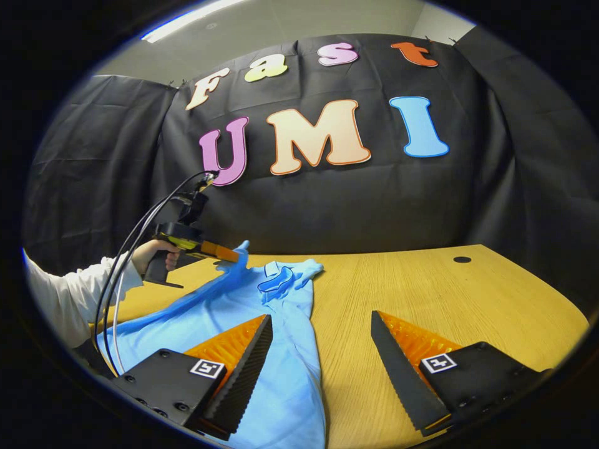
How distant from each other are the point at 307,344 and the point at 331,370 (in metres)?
0.058

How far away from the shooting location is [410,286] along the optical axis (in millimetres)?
356

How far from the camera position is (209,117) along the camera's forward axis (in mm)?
757

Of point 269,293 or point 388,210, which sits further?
point 388,210

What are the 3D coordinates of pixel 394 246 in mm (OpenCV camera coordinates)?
(327, 86, 628)

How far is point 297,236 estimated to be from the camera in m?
0.746

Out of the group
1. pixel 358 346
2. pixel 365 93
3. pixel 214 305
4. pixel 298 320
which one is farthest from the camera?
pixel 365 93

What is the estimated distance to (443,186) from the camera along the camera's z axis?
52.0cm

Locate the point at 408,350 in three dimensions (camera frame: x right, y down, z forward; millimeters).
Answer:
(56, 78, 75)

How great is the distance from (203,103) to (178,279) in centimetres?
94.3

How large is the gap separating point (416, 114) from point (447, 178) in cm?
28.0

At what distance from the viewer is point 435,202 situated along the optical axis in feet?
1.780

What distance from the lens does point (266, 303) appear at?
14.75 inches

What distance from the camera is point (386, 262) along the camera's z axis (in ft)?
1.728

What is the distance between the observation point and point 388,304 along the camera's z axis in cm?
30.8

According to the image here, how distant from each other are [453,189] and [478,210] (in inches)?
5.75

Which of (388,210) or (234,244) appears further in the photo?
(234,244)

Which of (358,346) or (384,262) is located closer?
(358,346)

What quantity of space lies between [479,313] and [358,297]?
0.242 metres

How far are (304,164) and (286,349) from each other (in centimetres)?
62.7

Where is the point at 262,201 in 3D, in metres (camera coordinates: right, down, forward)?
(-0.144, -0.102, 0.756)

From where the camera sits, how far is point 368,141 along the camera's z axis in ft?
1.926

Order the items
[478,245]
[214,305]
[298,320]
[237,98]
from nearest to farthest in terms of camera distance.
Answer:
[298,320]
[214,305]
[478,245]
[237,98]
